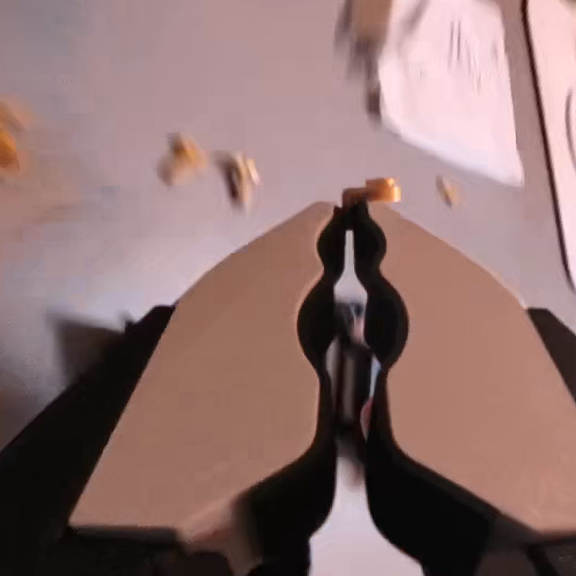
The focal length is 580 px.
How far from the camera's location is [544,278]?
1.186 feet

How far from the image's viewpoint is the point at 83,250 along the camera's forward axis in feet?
0.469

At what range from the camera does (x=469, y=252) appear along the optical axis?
28.7cm

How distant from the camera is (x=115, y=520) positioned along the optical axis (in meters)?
0.069

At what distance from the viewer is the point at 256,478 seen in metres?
0.071

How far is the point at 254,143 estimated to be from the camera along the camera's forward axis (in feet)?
0.606

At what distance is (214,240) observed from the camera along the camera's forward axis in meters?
0.171
